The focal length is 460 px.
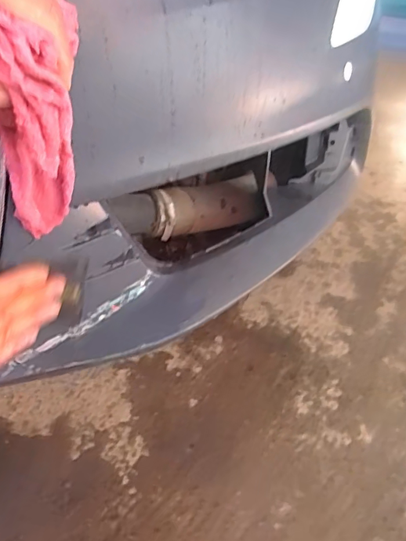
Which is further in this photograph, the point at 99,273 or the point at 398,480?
the point at 398,480

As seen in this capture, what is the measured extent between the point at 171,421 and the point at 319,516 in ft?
0.771

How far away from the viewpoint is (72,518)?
0.588 meters

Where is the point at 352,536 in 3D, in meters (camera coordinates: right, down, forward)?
(0.176, 0.309, 0.568)

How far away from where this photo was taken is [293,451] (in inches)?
26.22

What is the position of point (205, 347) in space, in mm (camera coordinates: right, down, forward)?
(3, 132, 831)

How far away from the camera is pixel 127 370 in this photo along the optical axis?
2.592ft

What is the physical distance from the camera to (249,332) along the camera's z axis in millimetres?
868

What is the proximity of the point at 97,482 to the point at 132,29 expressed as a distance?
55.2cm

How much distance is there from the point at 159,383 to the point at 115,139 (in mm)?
502

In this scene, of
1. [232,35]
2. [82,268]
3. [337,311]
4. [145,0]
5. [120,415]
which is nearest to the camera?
[145,0]

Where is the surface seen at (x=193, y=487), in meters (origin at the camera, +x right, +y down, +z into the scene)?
(-0.013, 0.278, 0.620)

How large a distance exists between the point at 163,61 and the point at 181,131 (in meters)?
0.058

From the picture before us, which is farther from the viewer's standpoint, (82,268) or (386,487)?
(386,487)

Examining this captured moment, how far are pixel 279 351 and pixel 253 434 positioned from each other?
0.582 ft

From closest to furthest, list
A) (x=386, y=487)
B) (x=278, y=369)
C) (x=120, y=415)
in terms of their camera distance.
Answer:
1. (x=386, y=487)
2. (x=120, y=415)
3. (x=278, y=369)

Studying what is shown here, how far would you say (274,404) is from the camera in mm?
728

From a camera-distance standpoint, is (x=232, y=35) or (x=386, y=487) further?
(x=386, y=487)

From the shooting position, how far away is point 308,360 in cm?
80.3

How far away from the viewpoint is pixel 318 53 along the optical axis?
1.525 feet

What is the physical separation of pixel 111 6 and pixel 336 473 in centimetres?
60.9

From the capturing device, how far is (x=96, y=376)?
0.780 metres

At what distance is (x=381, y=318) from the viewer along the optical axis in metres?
0.902
